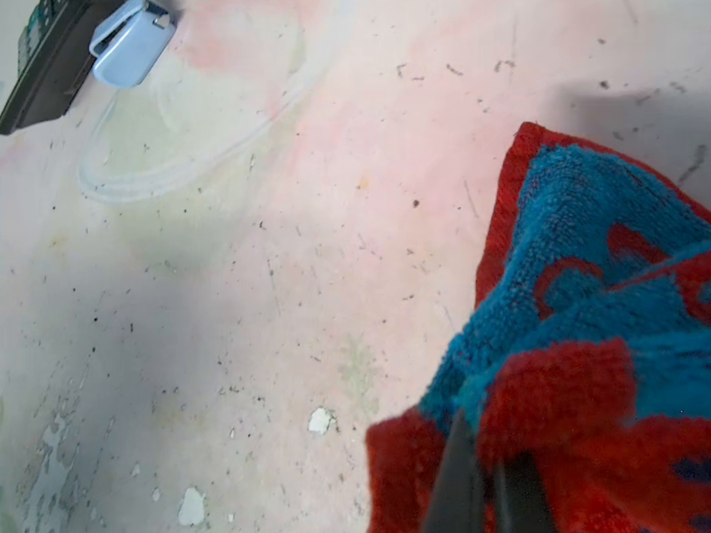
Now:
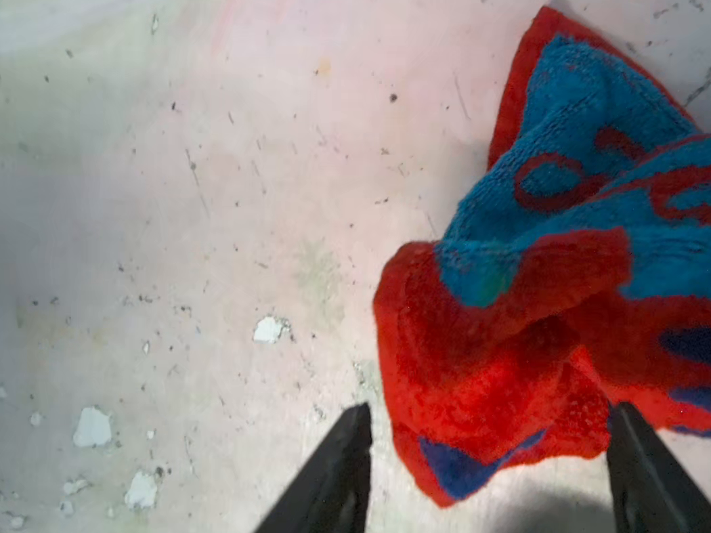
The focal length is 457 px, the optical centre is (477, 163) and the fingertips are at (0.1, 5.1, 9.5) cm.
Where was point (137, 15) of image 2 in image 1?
[241, 157]
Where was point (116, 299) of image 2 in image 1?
[215, 389]
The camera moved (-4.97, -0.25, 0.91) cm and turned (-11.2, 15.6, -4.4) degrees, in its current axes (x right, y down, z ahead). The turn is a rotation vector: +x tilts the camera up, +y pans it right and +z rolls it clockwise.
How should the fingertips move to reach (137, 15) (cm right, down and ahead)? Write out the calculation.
Match in image 1: (241, 157)
Lens distortion: small
Without the rotation = (241, 157) rotated by (11.2, -15.6, 4.4) degrees = (46, 26)
Parallax in x = 46 - 137 = -91 px
Pixels from centre = 46 - 477 = -431 px
Depth = (focal length · move right - pixels from centre · move ahead) / parallax = (457 · (-4.97) - (-431) · 0.91) / (-91) = (-2271.29 - (-392.21)) / (-91) = -1879.08 / (-91) = 20.6 cm
Right of the camera ≈ -15.4 cm
Down from the camera ≈ -6.3 cm
From the fingertips = (right, down, depth) - fingertips = (-15.4, -6.3, 20.6) - (0.1, 5.1, 9.5) = (-15.5, -11.4, 11.1) cm
Is that point where the fingertips would close? no
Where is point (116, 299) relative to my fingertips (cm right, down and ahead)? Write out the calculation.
Match in image 1: (215, 389)
Lens distortion: small
Without the rotation = (215, 389) rotated by (11.2, -15.6, 4.4) degrees = (29, 295)
Parallax in x = 29 - 116 = -87 px
Pixels from centre = 29 - 477 = -448 px
Depth = (focal length · move right - pixels from centre · move ahead) / parallax = (457 · (-4.97) - (-448) · 0.91) / (-87) = (-2271.29 - (-407.68)) / (-87) = -1863.61 / (-87) = 21.4 cm
Right of the camera ≈ -17.0 cm
Down from the camera ≈ 5.9 cm
From the fingertips = (right, down, depth) - fingertips = (-17.0, 5.9, 21.4) - (0.1, 5.1, 9.5) = (-17.1, 0.8, 11.9) cm
Is that point where the fingertips would close? no
